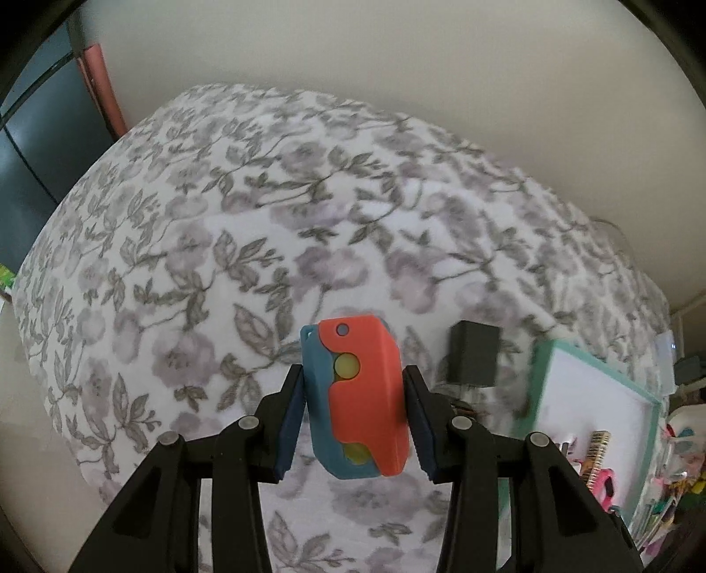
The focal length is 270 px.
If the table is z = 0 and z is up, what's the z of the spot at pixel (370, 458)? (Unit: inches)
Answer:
4.3
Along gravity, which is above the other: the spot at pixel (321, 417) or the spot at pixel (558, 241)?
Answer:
spot at pixel (321, 417)
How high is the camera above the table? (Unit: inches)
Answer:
8.8
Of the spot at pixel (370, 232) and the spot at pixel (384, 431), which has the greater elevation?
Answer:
spot at pixel (384, 431)
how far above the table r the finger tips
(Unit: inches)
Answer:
3.5
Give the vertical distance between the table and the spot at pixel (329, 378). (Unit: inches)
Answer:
4.5
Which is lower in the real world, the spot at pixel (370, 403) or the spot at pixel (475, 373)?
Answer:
spot at pixel (475, 373)
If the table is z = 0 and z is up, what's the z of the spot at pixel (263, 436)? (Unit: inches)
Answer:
5.4
